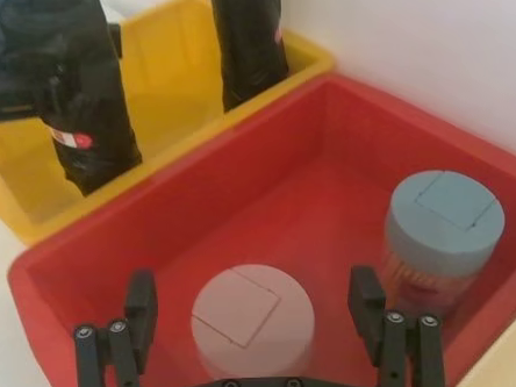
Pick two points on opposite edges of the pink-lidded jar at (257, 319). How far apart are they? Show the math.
True span ≈ 4.9 cm
Edge pixels: (191, 323), (314, 317)
Span in pixels = √((314 − 191)² + (323 − 317)²) = 123 px
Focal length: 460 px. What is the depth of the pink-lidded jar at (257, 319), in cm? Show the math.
Depth = focal length × true span / span in pixels = 460 × 4.9 / 123 = 18.3 cm
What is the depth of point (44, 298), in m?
0.221
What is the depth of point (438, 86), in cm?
28.2
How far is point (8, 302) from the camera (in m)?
0.298
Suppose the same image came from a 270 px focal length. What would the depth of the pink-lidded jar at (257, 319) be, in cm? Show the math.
Depth = focal length × true span / span in pixels = 270 × 4.9 / 123 = 10.8 cm
